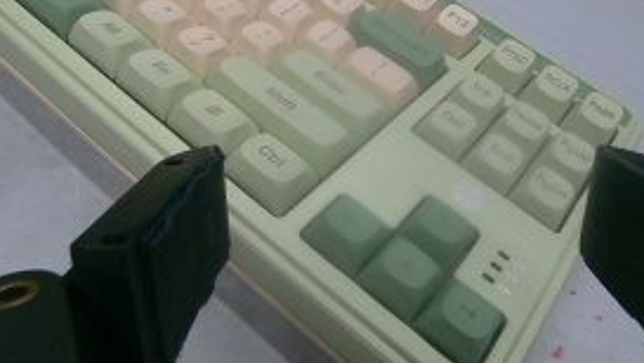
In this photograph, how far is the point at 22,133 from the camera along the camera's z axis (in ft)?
0.556

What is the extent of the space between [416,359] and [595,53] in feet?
0.795

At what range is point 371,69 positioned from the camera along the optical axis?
17.6 centimetres

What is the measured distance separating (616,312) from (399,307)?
9.4 cm

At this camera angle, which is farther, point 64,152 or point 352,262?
point 64,152

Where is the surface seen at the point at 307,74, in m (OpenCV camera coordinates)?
(-0.004, -0.036, 0.170)

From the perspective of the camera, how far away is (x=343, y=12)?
19.1 centimetres

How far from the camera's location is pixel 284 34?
0.610 ft

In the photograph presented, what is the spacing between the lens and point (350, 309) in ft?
0.429

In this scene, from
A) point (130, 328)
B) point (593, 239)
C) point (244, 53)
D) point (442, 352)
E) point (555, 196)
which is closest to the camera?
point (130, 328)

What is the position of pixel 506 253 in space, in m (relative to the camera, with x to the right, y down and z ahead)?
(0.054, 0.021, 0.148)

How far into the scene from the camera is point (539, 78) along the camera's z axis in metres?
0.185

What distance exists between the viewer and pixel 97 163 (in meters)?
0.168

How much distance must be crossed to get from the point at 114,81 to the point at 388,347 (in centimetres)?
11.5

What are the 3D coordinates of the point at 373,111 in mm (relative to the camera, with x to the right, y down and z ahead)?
(17, -23, 164)

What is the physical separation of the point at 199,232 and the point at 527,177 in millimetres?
115

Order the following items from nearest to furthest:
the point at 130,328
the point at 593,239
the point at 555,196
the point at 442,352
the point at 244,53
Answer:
the point at 130,328, the point at 593,239, the point at 442,352, the point at 555,196, the point at 244,53

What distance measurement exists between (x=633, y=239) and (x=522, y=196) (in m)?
0.077

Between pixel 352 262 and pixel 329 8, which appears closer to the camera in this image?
pixel 352 262

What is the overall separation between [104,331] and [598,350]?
15.3 centimetres

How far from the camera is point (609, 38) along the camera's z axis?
0.300 metres

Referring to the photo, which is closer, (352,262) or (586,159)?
(352,262)

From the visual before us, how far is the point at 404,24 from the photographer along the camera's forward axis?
0.192m
